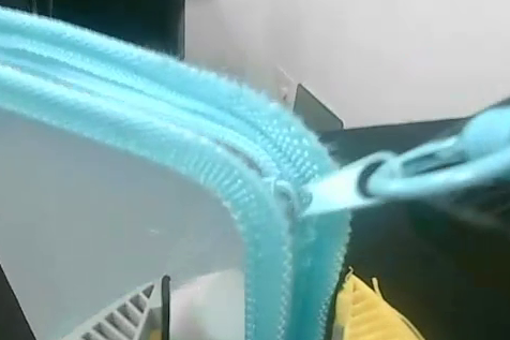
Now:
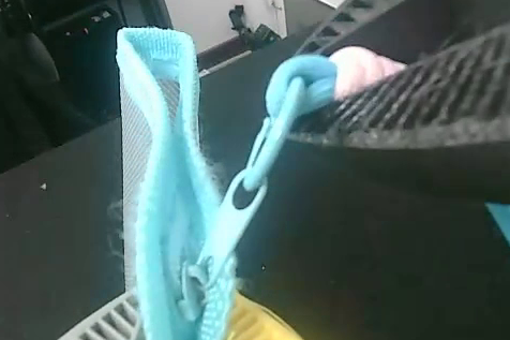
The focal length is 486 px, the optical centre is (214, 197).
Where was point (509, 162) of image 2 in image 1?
on the gripper
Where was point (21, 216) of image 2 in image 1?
out of view
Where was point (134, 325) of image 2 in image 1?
on the gripper
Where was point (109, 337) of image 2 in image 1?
on the gripper
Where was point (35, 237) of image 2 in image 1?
out of view
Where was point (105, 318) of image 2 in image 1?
on the gripper
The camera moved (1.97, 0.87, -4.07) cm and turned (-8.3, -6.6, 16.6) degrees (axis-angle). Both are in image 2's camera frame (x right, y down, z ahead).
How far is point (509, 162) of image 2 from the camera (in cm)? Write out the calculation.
Same point in image 1: it moves with the camera, so can't triangulate
Depth by eye ≈ 7.9 cm
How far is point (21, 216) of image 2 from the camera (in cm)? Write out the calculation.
Same point in image 1: out of view, so can't triangulate
Depth by eye ≈ 44.1 cm
